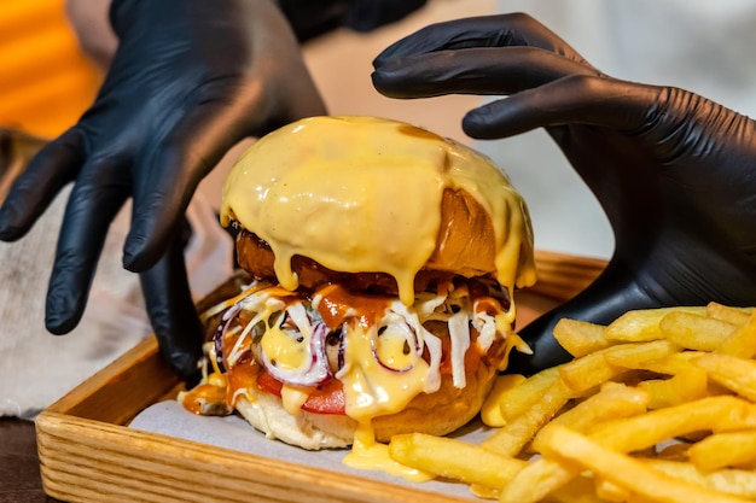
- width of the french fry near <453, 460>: 1.3 cm
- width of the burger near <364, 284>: 12.4 cm
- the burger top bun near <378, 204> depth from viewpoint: 44.8 cm
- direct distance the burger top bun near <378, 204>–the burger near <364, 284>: 3.6 cm
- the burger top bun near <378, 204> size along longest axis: 11.6 cm
